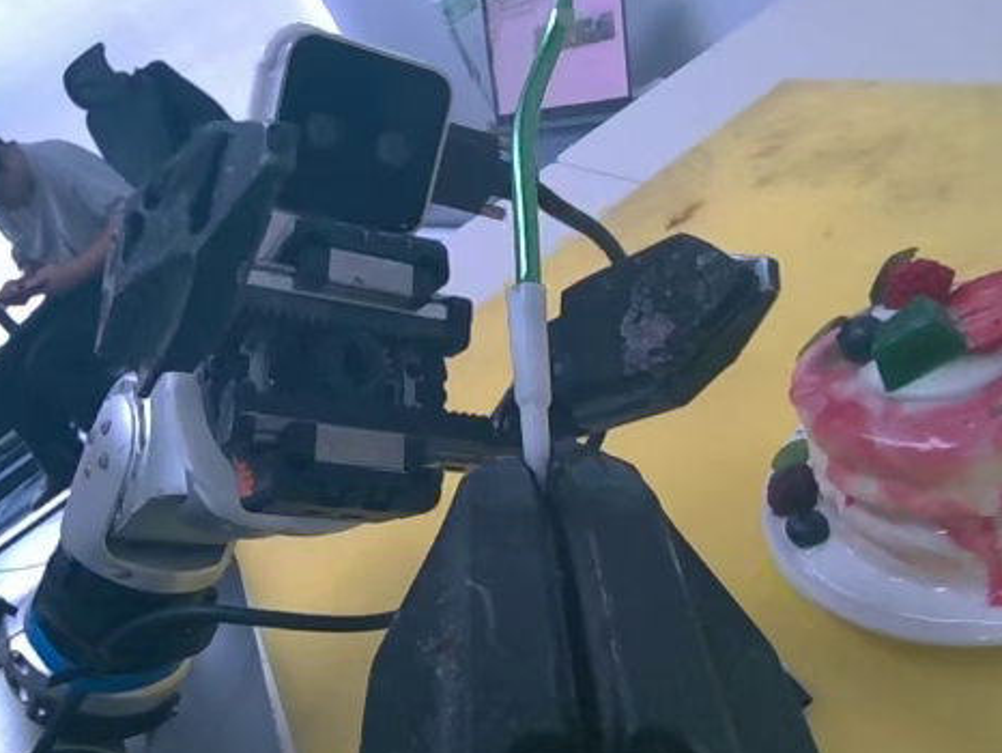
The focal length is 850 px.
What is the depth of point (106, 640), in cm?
29.3
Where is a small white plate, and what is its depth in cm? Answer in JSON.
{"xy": [902, 607], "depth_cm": 25.3}
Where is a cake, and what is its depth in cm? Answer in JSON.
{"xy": [957, 407], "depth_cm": 22.6}
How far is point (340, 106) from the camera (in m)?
0.195
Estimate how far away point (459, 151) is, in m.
0.214
